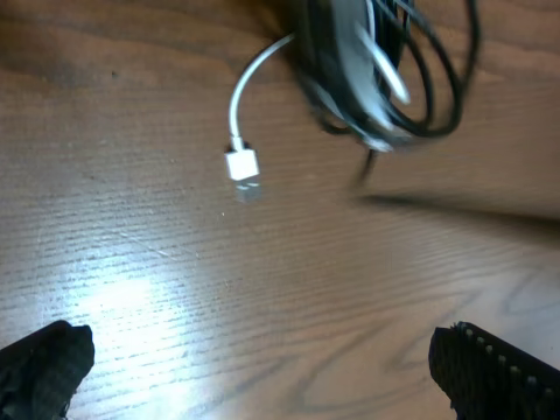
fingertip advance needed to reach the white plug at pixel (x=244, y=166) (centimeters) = 12.4
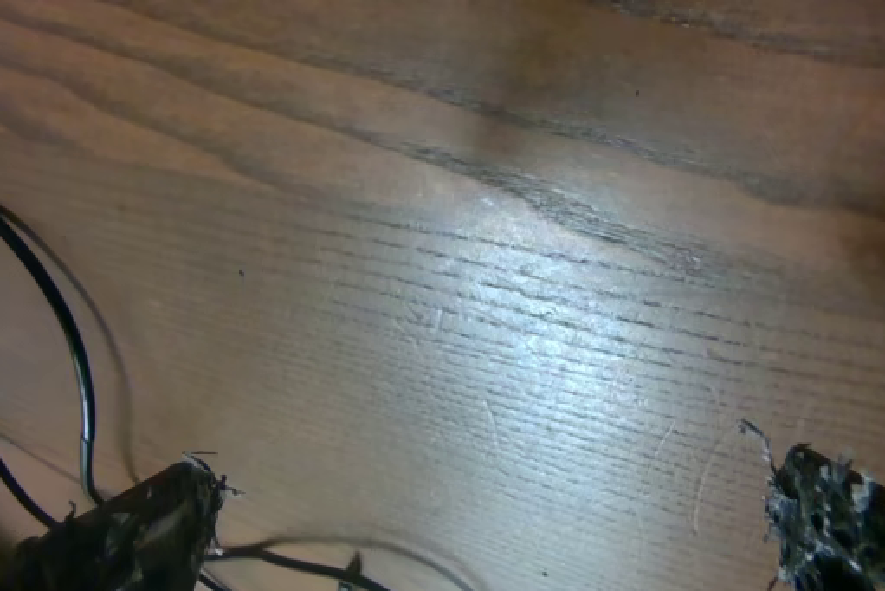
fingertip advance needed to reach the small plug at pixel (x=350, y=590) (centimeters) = 10.9
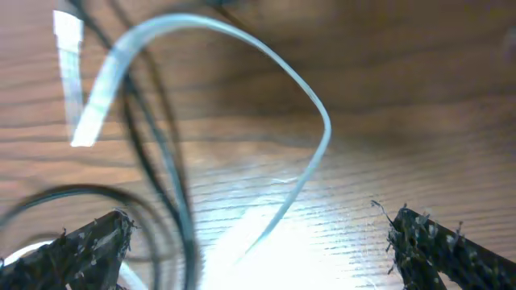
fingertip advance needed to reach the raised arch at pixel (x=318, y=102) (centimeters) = 7.8
